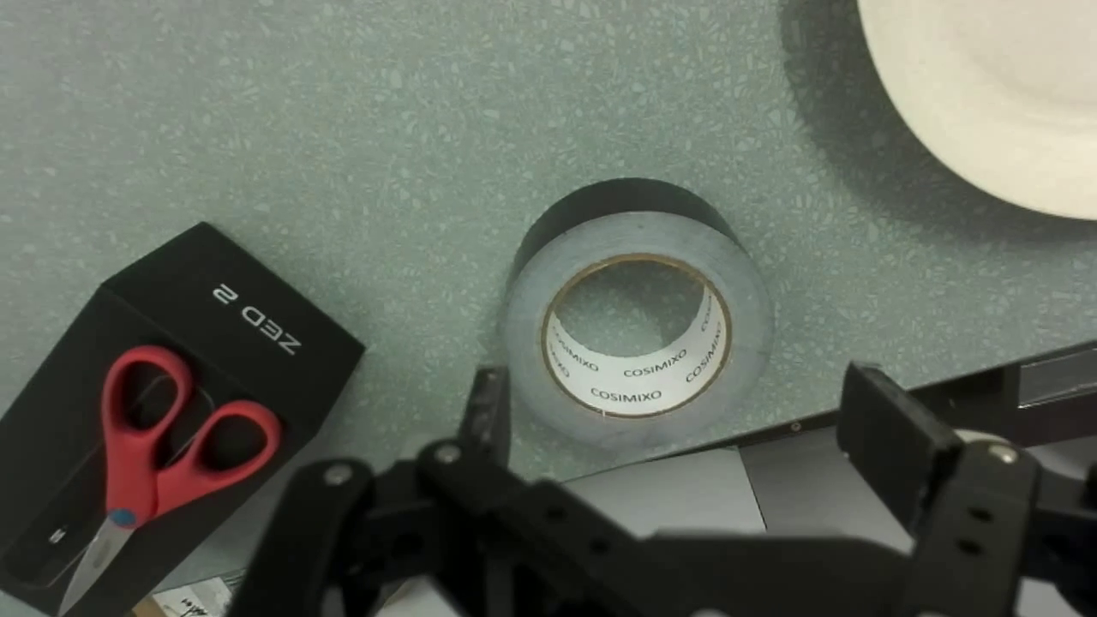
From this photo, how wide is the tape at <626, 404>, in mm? 111 mm.
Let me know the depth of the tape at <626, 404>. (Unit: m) 0.297 m.
